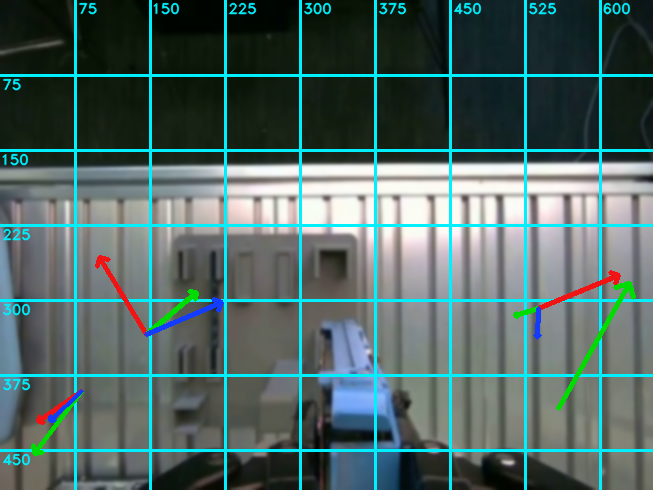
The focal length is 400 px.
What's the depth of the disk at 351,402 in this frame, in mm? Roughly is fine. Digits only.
128
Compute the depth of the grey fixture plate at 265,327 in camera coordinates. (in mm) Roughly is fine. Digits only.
449
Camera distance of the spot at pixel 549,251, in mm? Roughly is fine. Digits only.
462
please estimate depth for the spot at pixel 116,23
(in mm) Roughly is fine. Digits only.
1287
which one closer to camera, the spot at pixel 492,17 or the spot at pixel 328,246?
spot at pixel 328,246
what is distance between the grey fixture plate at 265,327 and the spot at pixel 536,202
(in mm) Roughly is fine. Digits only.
342
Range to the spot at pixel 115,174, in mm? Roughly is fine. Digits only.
461
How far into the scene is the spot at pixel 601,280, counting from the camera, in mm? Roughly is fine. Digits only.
462
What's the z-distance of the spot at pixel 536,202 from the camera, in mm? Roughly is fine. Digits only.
465
